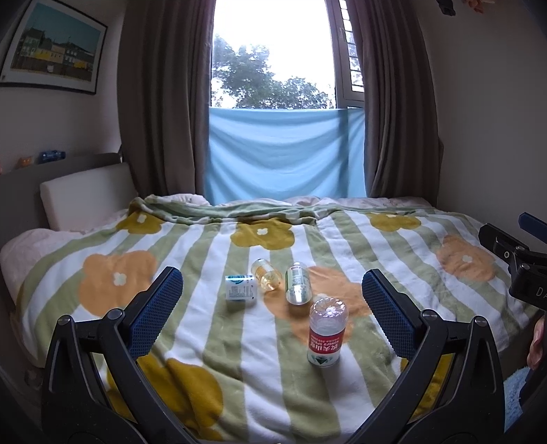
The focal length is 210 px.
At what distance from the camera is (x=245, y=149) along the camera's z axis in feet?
4.268

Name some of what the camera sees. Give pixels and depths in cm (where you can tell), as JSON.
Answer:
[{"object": "blue cloth", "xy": [283, 155], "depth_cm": 132.7}, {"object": "red label", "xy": [327, 334], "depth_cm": 28.9}, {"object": "white pillow", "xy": [86, 193]}, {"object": "flowered blanket", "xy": [211, 342], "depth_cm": 36.3}]

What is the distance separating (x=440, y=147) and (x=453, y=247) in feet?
2.975

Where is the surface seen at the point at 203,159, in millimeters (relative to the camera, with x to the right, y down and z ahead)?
(-422, -370, 1209)

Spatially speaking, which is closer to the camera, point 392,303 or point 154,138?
point 392,303

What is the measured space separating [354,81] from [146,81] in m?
1.374

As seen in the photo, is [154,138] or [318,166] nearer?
[154,138]

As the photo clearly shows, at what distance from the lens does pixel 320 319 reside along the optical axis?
0.967 ft

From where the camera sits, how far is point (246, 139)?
1.281 meters

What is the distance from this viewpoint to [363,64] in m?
1.002

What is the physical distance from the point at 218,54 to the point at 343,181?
124.8cm

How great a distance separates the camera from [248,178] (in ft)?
4.469

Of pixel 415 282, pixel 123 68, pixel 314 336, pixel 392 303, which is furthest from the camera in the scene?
pixel 123 68

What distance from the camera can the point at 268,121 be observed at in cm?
125.1

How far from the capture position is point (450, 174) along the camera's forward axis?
1034 mm

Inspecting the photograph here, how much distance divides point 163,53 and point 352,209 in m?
1.404

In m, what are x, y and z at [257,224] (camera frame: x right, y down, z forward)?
(-0.067, 0.011, 0.904)

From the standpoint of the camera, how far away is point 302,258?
0.679m
